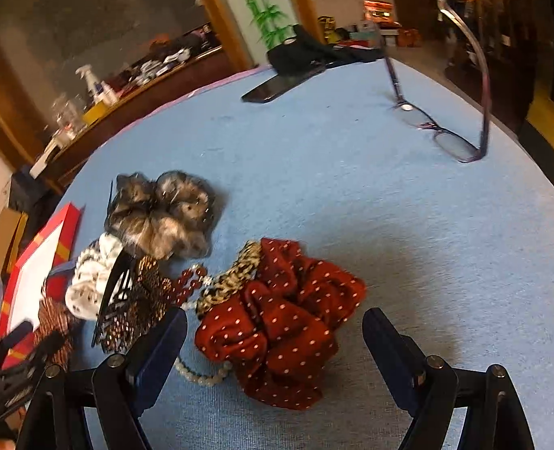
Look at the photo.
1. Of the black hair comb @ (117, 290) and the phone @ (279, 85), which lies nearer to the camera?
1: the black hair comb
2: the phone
1
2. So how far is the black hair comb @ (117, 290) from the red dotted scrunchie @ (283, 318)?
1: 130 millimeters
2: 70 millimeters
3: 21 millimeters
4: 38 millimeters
1
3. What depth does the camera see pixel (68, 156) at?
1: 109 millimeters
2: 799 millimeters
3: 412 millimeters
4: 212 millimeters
2
